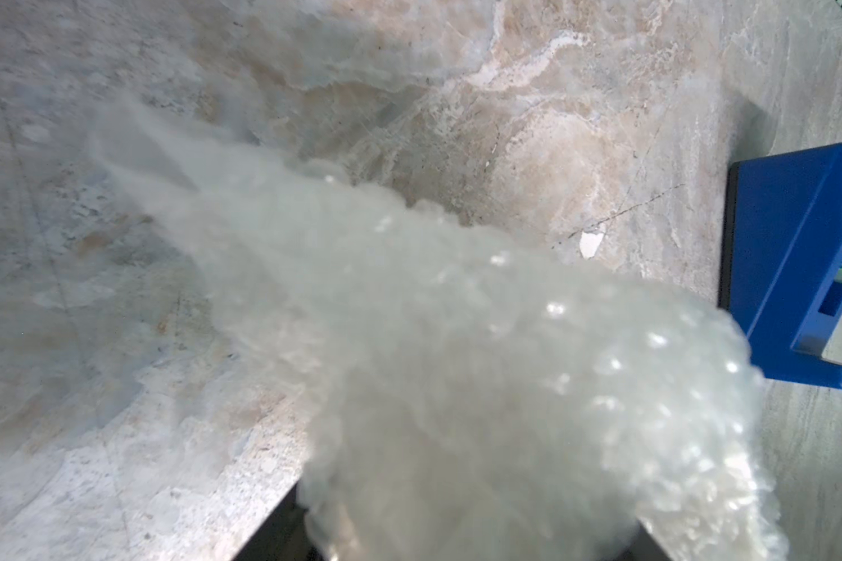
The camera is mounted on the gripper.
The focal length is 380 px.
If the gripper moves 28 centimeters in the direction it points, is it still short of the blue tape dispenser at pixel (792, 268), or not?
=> No.
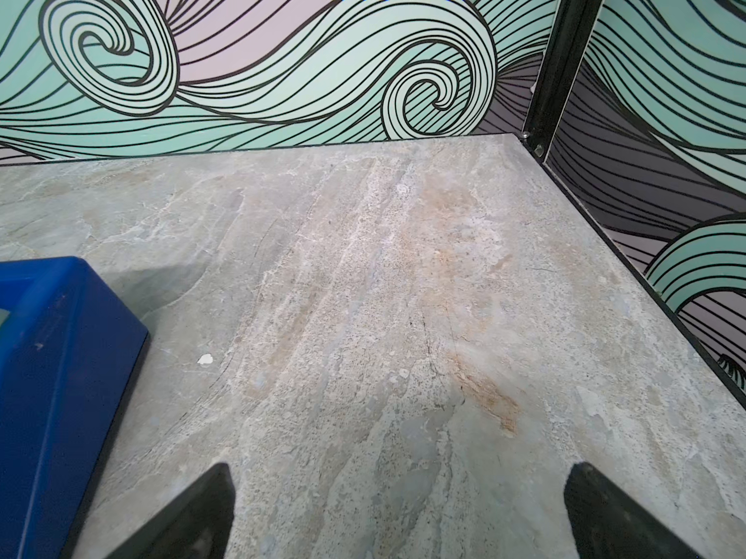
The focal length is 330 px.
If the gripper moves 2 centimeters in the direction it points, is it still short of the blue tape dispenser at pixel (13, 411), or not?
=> Yes.
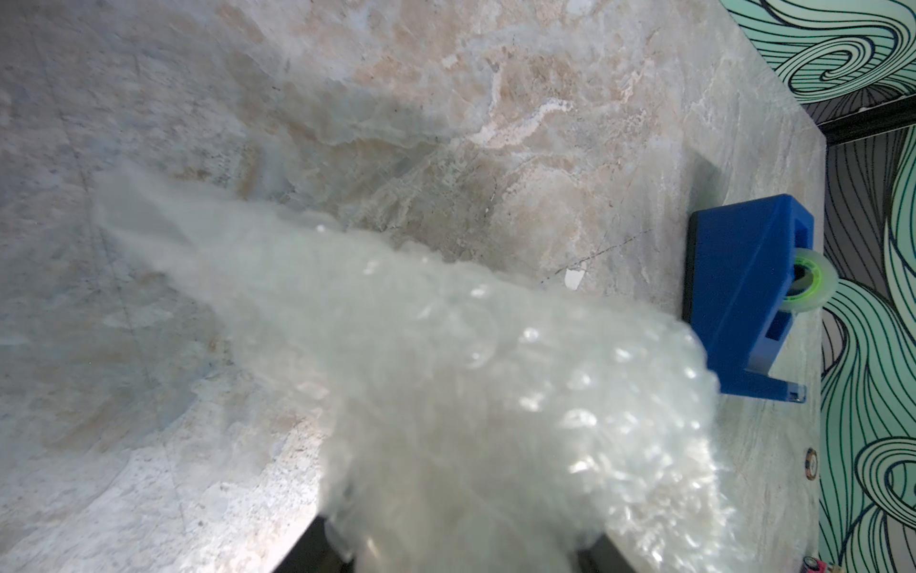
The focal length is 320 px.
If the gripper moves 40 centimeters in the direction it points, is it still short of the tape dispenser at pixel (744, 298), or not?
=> No.
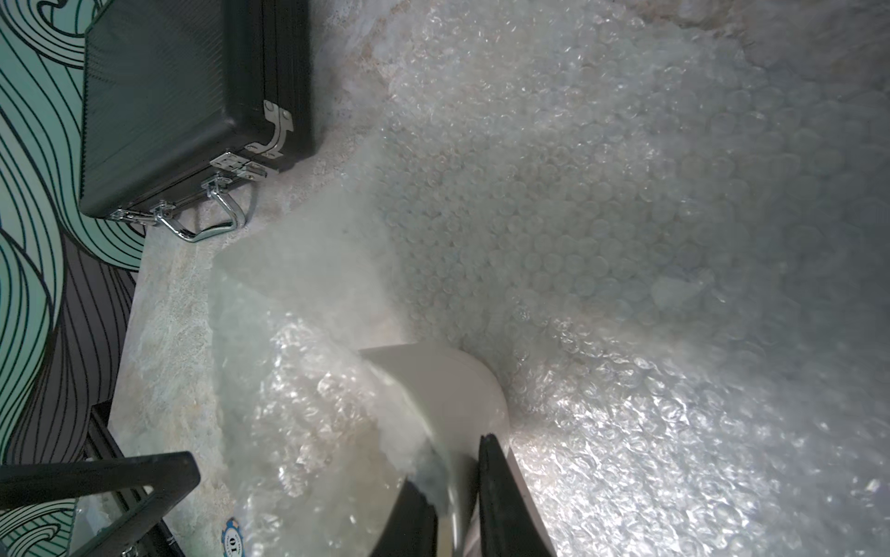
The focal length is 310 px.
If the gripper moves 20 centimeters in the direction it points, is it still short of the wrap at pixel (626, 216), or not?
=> No.
